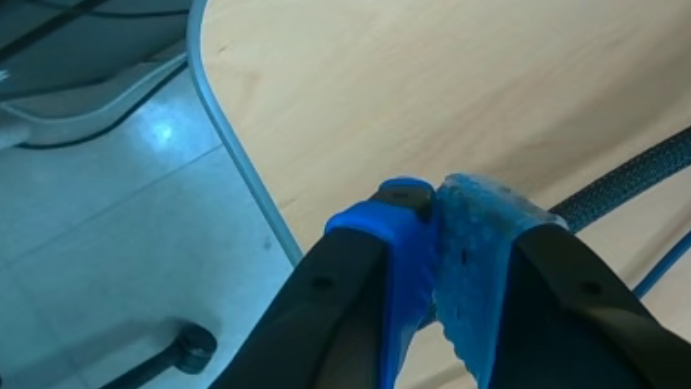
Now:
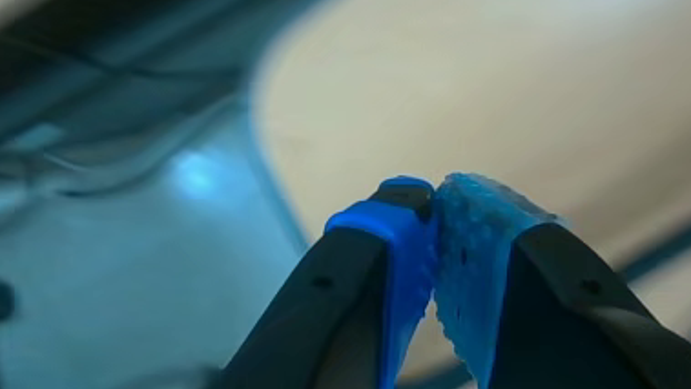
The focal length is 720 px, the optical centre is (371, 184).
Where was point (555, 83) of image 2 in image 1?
[516, 10]
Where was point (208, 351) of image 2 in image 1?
[176, 304]
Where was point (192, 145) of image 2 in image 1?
[157, 95]
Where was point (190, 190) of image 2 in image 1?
[156, 143]
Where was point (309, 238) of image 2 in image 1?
[262, 175]
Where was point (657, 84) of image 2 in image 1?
[621, 12]
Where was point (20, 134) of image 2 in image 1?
out of view
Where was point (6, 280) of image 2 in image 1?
out of view
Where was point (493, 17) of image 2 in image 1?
out of view
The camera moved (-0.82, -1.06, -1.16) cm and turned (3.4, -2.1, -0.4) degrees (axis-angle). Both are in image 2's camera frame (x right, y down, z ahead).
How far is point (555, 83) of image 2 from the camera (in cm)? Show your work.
Same point in image 1: (516, 10)
Lens distortion: small
With the camera's turn undone = (516, 10) rotated by (-3.4, 2.1, 0.4) degrees = (543, 55)
Shift in y = 55 - 83 = -28 px
Pixels from centre = 55 - 184 = -129 px
Depth = (focal length × move down - pixels from centre × move ahead) / shift = (720 × (-1.06) - (-129) × (-1.16)) / (-28) = (-763.2 - 149.64) / (-28) = -912.84 / (-28) = 32.6 cm
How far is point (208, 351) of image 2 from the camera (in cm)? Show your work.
Same point in image 1: (176, 304)
Lens distortion: small
With the camera's turn undone = (176, 304) rotated by (-3.4, 2.1, 0.4) degrees = (201, 346)
Shift in x = 201 - 208 = -7 px, too small to triangulate
Depth by eye ≈ 122.6 cm
